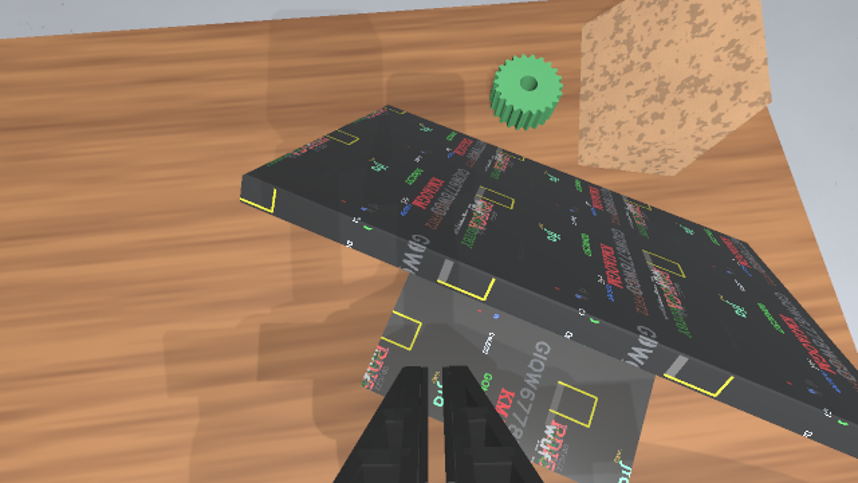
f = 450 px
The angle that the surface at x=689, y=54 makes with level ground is 53 degrees.
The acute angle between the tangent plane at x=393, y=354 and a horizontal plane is 0 degrees.
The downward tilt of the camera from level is 74 degrees.
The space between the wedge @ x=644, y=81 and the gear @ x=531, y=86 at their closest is 0.013 m.
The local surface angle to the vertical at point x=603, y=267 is 45 degrees.
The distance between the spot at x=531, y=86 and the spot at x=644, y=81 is 0.048 m.
